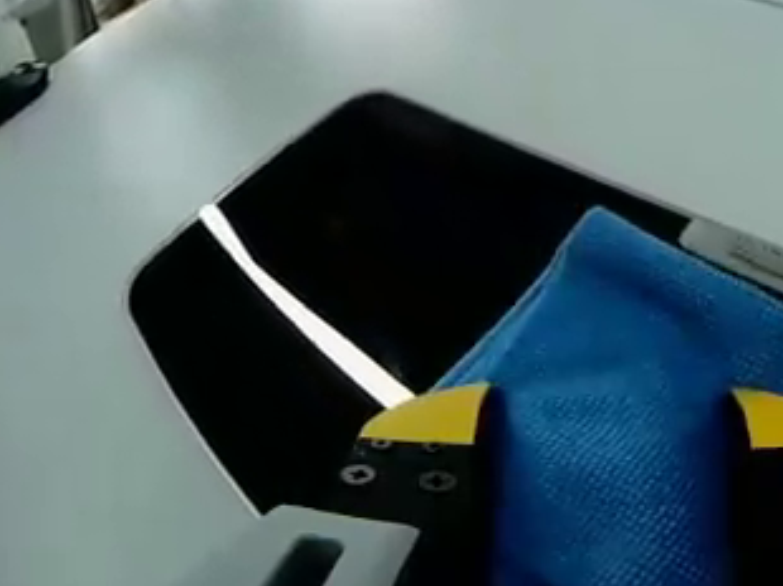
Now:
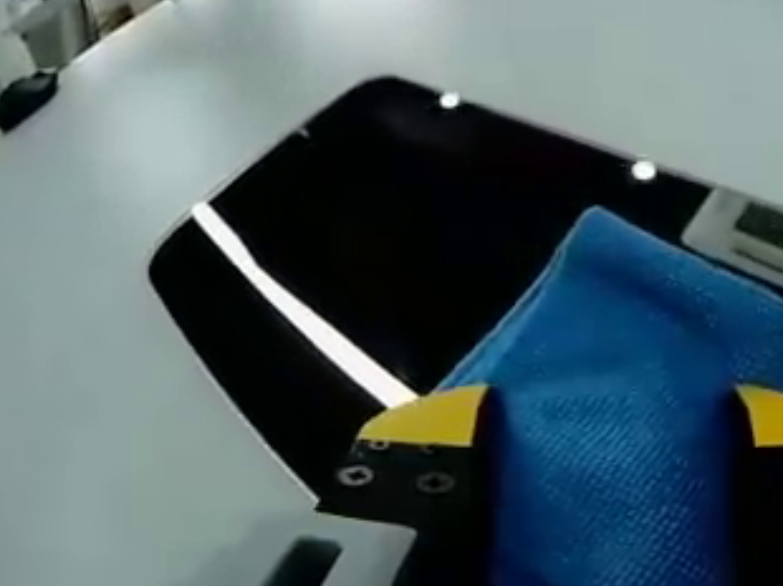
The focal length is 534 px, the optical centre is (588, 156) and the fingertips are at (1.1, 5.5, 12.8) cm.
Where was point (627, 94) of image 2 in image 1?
[632, 116]
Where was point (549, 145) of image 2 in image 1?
[547, 171]
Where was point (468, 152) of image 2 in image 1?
[470, 158]
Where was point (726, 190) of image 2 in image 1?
[711, 221]
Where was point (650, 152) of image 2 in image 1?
[643, 184]
